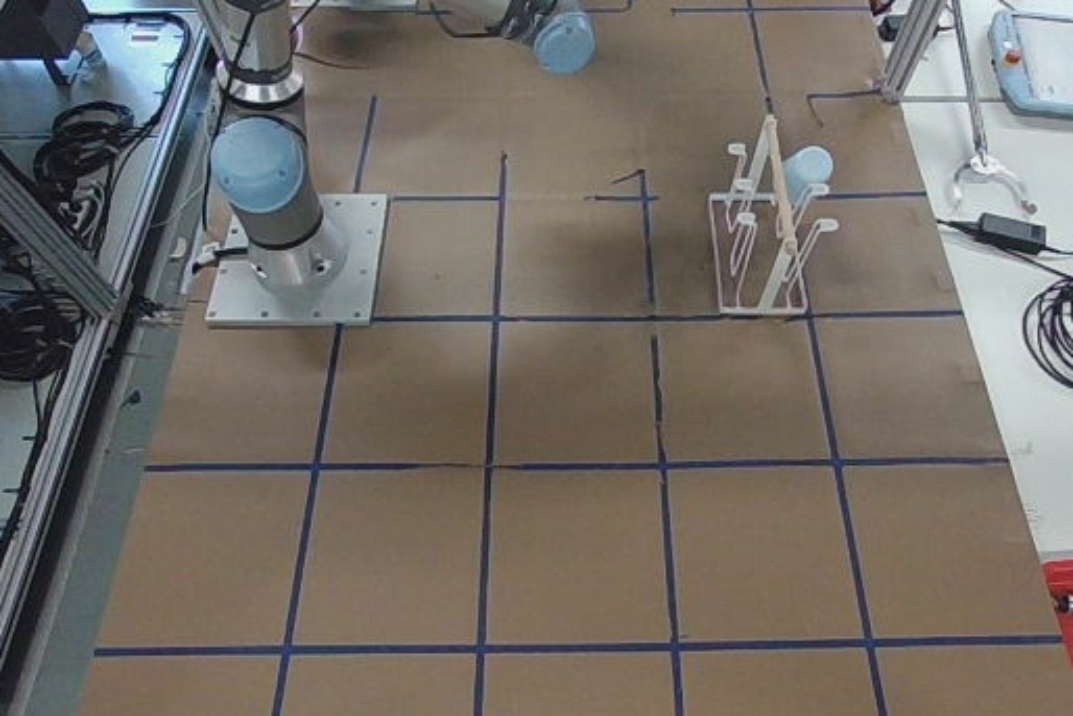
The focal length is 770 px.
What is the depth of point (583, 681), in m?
0.927
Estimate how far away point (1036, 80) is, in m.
1.494
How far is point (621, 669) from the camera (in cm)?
93.2
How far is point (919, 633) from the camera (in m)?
0.949
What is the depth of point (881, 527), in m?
1.012
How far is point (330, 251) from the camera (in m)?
1.178
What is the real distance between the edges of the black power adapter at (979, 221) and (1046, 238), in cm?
11.5
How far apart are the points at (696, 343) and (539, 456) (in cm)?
29.3
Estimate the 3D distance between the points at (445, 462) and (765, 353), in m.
0.493
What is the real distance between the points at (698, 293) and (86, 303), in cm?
159.1
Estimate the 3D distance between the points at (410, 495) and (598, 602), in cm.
28.8
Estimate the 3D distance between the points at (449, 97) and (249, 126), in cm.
45.6
